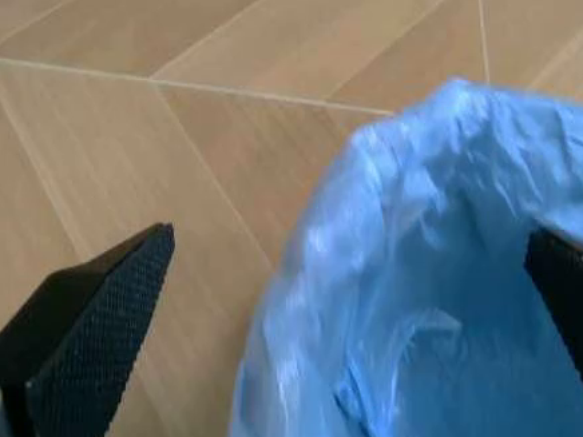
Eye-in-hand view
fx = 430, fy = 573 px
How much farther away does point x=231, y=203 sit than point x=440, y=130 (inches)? The gap is 9.7 in.
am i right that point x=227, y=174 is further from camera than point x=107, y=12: No.
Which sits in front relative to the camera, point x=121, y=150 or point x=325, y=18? Point x=121, y=150, I think.
